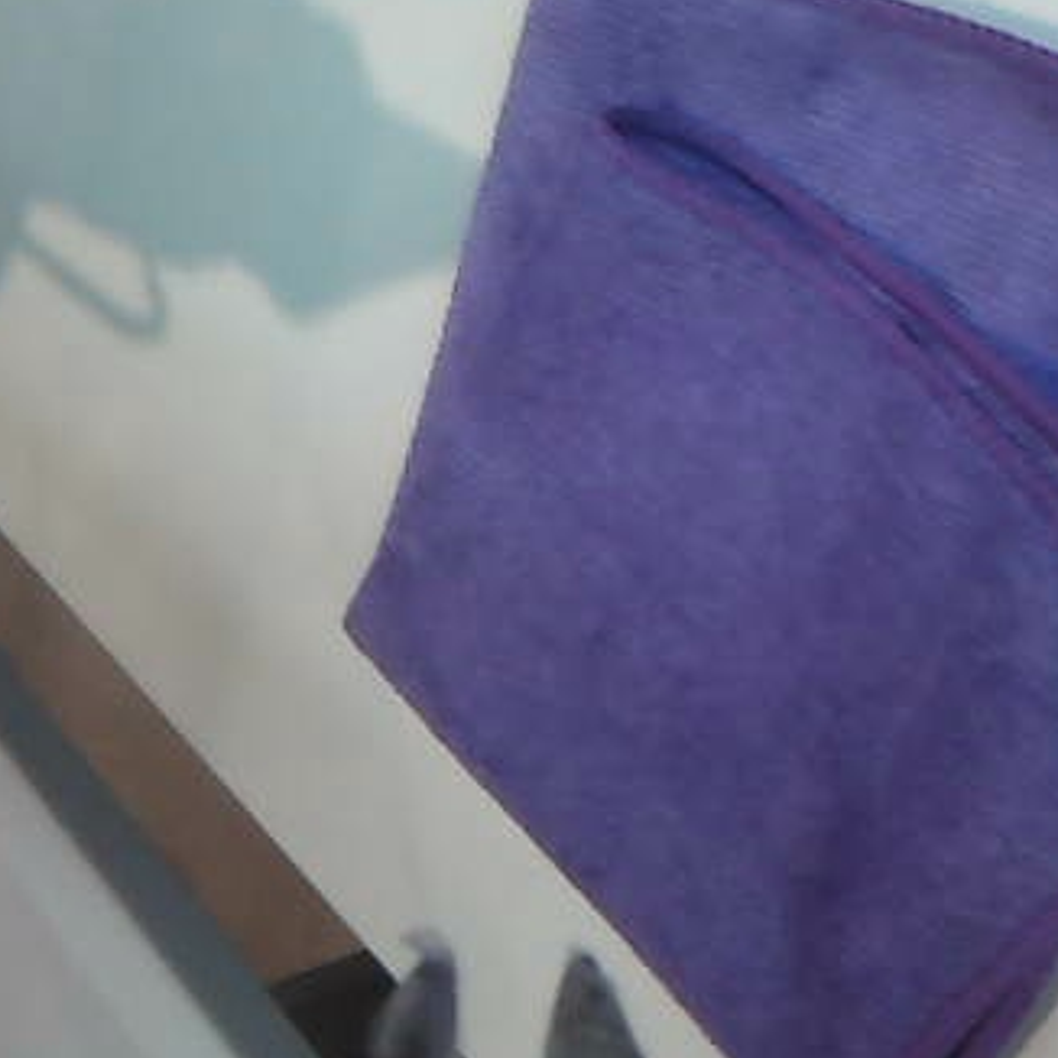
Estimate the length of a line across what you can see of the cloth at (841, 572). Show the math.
Physical size ≈ 17.2 cm
Endpoints: (707, 1031), (1000, 31)
Apparent size = √((1000 − 707)² + (1031 − 31)²) = 1042 px
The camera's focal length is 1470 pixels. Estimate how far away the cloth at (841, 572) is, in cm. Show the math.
Depth = focal length × physical size / apparent size = 1470 × 17.2 / 1042 = 24.3 cm
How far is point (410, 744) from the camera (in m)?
0.329
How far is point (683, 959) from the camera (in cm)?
25.7
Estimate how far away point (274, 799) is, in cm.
35.9
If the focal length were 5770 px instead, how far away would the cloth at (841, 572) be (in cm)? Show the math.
Depth = focal length × physical size / apparent size = 5770 × 17.2 / 1042 = 95.2 cm
